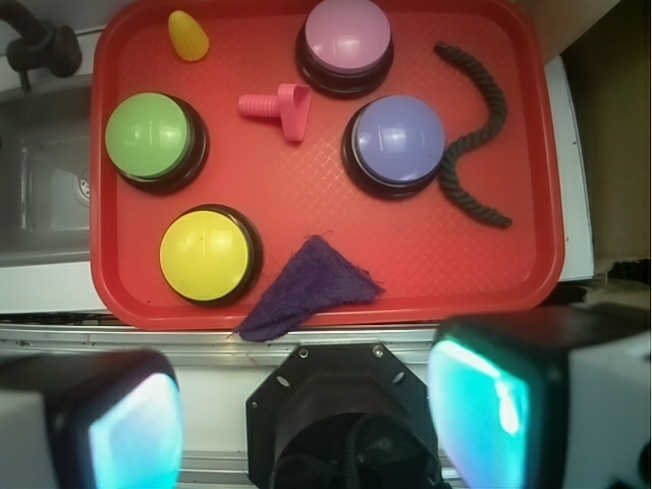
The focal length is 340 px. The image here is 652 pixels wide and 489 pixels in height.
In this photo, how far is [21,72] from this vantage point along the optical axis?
0.965ft

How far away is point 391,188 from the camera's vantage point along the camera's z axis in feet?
0.91

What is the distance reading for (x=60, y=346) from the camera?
290 mm

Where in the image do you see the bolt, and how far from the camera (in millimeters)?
(280, 106), 262 millimeters

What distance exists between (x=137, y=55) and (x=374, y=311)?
320 mm

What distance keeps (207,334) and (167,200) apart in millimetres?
123

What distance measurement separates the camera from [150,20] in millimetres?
300

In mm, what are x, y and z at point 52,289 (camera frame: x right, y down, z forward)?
(-236, 37, 293)

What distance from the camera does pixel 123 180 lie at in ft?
0.97

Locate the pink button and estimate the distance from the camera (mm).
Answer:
(346, 40), 267 mm

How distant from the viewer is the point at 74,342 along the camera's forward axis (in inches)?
11.44

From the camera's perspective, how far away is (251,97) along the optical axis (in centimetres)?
28.1

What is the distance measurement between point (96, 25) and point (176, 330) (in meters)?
0.31

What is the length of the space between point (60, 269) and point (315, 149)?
0.840ft

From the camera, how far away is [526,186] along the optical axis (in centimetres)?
29.8

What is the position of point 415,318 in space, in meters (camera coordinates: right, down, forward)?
(0.089, 0.058, 0.283)
